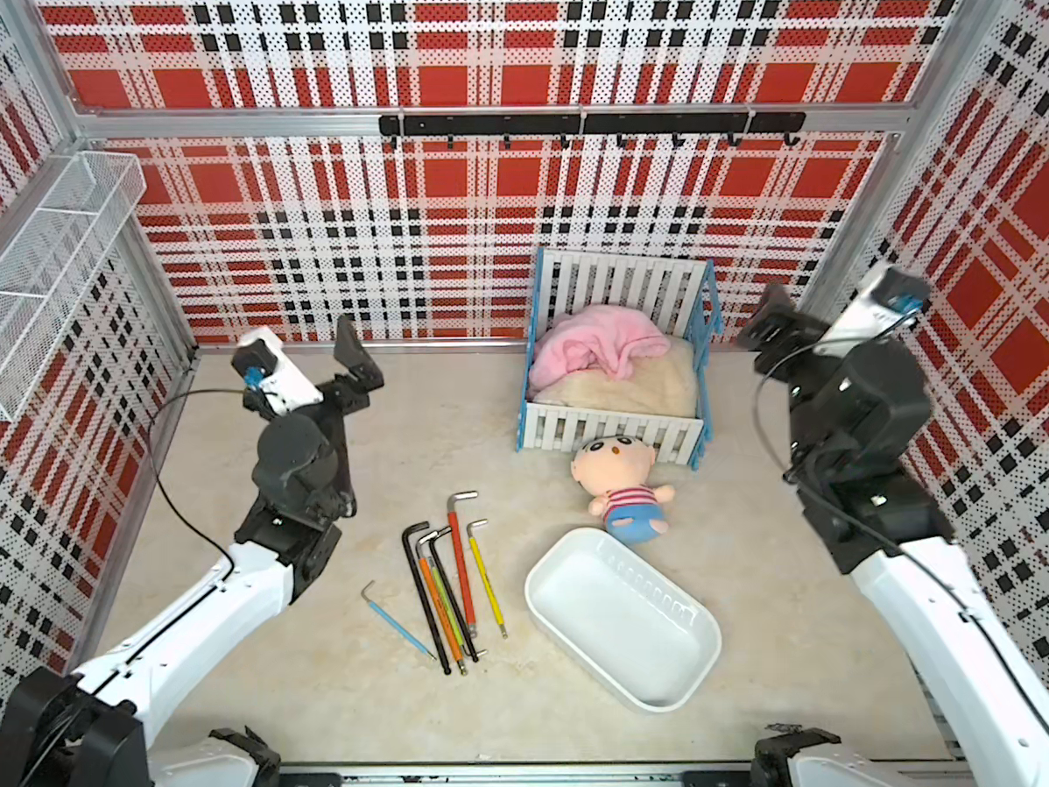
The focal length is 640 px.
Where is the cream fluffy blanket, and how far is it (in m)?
(664, 381), 1.063 m
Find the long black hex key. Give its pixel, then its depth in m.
(405, 536), 0.973 m
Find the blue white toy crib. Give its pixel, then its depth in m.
(614, 358), 1.013 m
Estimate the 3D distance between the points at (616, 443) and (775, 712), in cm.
40.6
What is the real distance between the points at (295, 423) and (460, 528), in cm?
47.1
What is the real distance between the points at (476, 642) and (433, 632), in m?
0.061
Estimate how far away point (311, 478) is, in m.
0.568
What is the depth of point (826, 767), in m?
0.608
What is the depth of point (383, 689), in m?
0.845
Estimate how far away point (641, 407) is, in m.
1.029
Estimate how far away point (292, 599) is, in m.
0.589
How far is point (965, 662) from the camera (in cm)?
42.8
